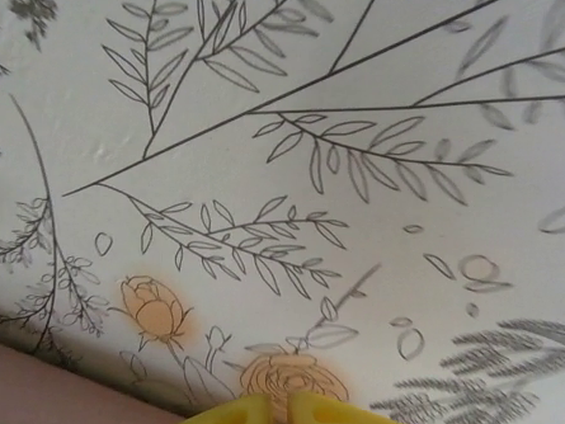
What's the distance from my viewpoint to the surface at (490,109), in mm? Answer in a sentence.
The surface at (490,109) has a depth from the camera of 74 mm.
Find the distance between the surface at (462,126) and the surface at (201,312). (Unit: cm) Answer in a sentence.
A straight line from the surface at (462,126) to the surface at (201,312) would be 7.1 cm long.
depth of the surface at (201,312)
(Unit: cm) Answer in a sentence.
The surface at (201,312) lies at roughly 11.5 cm from the camera.
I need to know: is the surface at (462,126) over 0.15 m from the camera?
no
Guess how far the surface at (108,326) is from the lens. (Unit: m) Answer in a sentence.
The surface at (108,326) appears at a camera distance of 0.127 m.
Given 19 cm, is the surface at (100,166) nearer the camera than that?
yes
